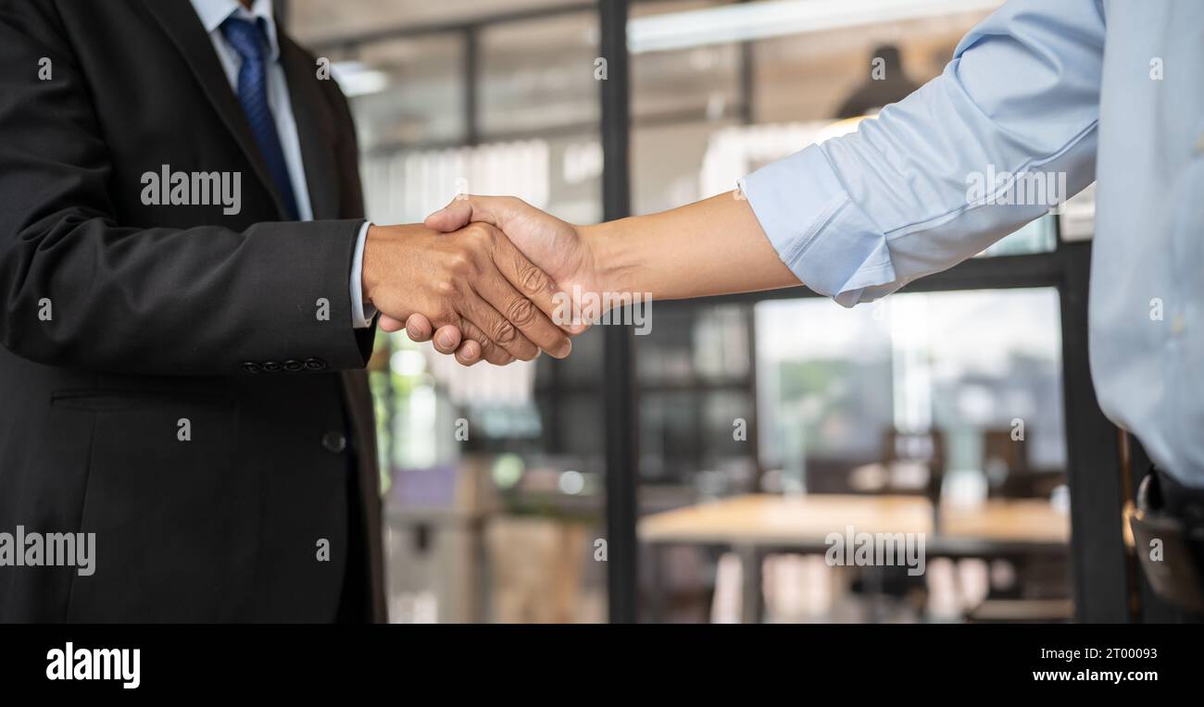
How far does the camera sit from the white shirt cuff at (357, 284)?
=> approximately 116.1 centimeters
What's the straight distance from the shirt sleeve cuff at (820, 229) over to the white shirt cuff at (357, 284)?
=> approximately 37.4 centimeters
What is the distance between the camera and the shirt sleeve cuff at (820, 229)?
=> approximately 113.3 centimeters
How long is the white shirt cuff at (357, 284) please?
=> approximately 8.7 centimeters
